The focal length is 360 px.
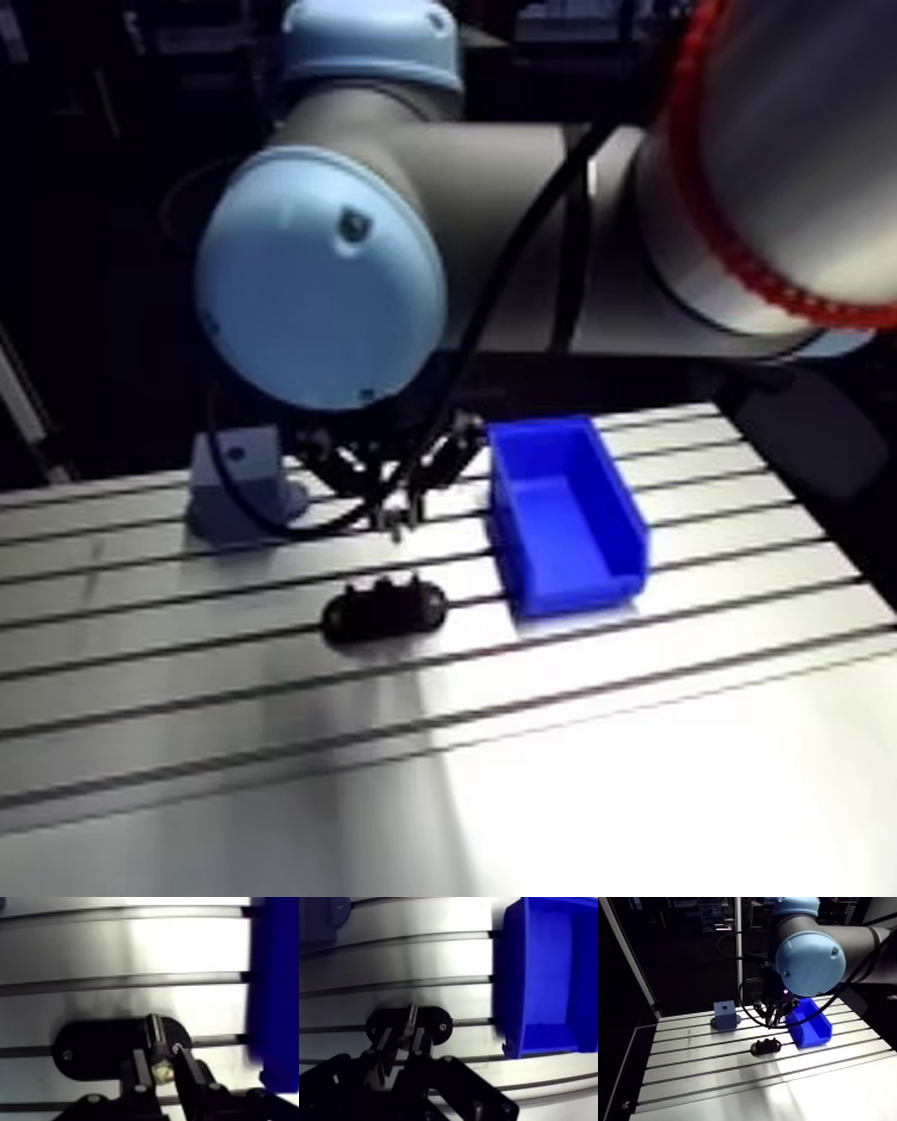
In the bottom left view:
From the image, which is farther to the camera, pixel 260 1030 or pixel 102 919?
pixel 260 1030

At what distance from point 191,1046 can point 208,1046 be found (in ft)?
0.07

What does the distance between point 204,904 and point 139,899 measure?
0.05 metres

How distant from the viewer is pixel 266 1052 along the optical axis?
0.863ft

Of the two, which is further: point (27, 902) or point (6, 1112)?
point (6, 1112)

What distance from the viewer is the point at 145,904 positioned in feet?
0.80

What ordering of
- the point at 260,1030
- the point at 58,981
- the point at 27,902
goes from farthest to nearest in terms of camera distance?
the point at 260,1030
the point at 58,981
the point at 27,902

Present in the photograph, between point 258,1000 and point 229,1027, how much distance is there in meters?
0.03

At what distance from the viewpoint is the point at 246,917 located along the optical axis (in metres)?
0.26

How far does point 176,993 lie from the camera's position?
26.5cm

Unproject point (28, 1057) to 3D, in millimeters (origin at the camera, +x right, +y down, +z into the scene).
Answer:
(-94, 38, 263)

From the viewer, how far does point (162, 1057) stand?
0.587ft

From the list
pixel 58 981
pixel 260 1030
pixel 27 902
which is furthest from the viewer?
pixel 260 1030

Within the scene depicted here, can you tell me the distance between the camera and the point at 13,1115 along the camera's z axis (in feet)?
0.90

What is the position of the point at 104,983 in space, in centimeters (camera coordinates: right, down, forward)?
(-3.3, -1.9, 26.2)

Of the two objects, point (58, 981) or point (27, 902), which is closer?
point (27, 902)

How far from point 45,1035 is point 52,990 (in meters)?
0.04

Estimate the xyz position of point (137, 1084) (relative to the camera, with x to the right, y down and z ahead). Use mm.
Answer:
(-5, 31, 144)

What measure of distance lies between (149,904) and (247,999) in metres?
0.10

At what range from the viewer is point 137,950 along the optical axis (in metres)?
0.25

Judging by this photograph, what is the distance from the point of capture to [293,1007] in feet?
0.73

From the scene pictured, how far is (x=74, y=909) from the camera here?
0.787ft

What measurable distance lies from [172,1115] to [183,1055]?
0.14 meters
